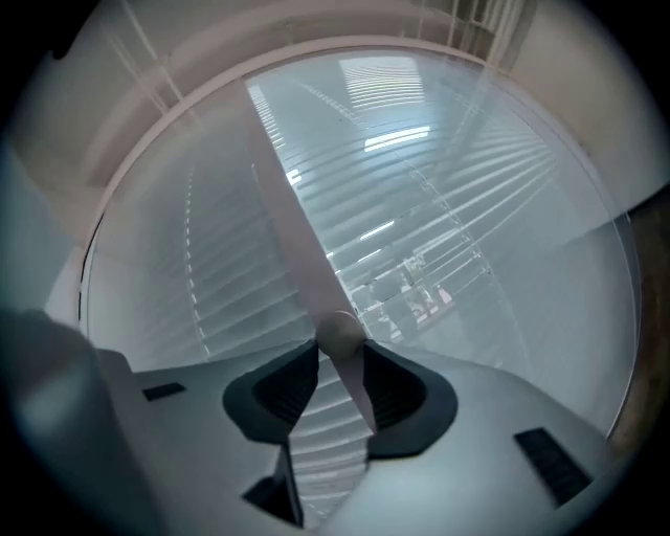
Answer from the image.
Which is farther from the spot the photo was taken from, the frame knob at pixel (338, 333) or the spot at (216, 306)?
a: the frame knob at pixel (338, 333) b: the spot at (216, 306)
b
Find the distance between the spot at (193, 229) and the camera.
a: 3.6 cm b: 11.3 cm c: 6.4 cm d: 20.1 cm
d
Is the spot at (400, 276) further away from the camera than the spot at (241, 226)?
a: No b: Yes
a
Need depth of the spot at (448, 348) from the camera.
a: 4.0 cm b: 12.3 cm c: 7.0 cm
b
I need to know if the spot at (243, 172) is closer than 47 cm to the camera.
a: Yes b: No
a
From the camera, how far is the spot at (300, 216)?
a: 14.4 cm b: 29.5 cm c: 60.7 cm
a
